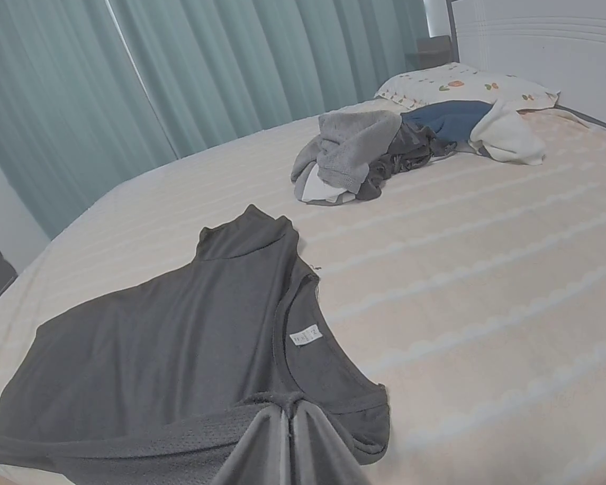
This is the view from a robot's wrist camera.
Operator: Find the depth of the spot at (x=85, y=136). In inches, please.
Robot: Close to 61.3 inches.
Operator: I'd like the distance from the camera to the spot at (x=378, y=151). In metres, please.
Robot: Depth: 0.507 metres.
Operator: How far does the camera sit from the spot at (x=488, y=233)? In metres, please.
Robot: 0.338 metres.
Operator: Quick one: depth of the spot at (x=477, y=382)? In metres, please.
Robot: That's 0.197 metres.
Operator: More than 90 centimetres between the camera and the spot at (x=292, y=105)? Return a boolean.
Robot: true
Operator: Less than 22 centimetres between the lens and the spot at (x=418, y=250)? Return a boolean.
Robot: false
